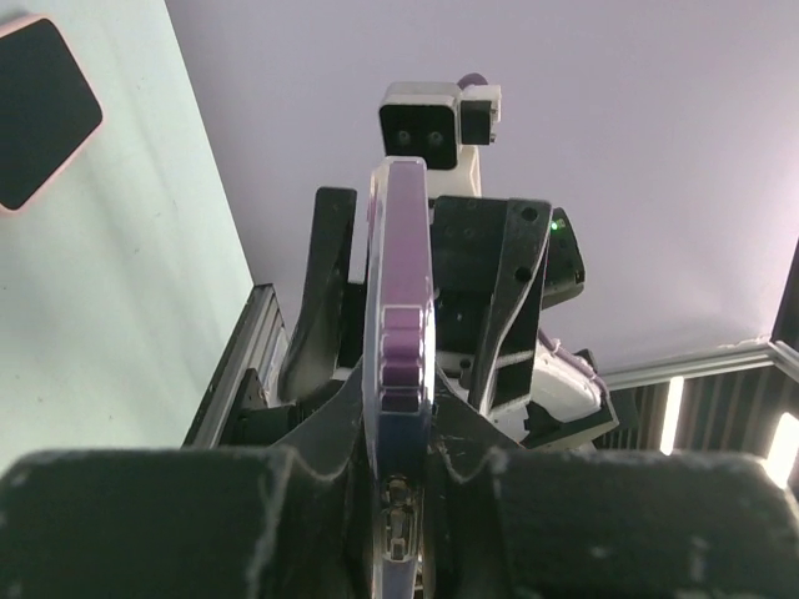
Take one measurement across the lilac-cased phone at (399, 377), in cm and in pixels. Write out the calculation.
Real size ≈ 1.3 cm
Edge pixels: (363, 377), (433, 377)
Size in pixels = 433 - 363 = 70 px
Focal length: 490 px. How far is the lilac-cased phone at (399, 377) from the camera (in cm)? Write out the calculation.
Distance = focal length * real size / size in pixels = 490 * 1.3 / 70 = 9.1 cm
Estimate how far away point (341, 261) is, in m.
0.257
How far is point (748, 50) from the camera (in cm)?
70.7
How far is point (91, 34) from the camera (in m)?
0.385
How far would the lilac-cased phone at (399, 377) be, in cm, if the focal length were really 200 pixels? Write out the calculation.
Distance = focal length * real size / size in pixels = 200 * 1.3 / 70 = 3.7 cm
